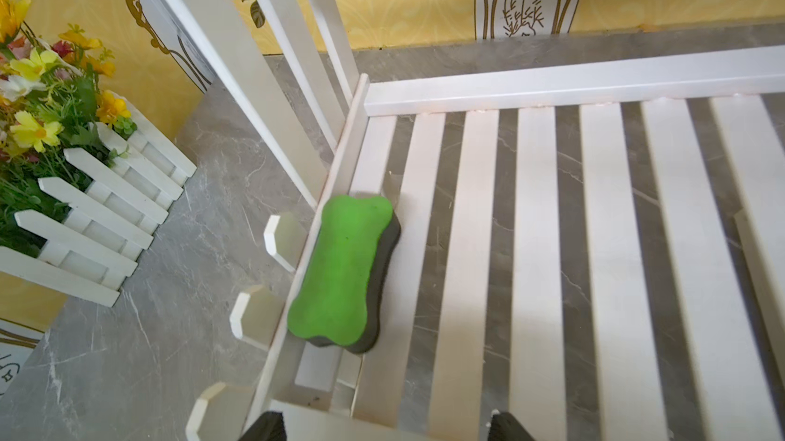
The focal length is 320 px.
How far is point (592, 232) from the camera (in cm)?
14.7
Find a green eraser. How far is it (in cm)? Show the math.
Pixel: (335, 310)
Opposite edges: (328, 344), (360, 198)
Span in pixels = sqrt((360 - 328)**2 + (344 - 198)**2) = 149 px
True span ~ 6.9 cm
Depth = focal length * true span / span in pixels = 320 * 6.9 / 149 = 14.8 cm
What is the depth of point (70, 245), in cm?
33.6
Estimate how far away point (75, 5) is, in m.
0.402
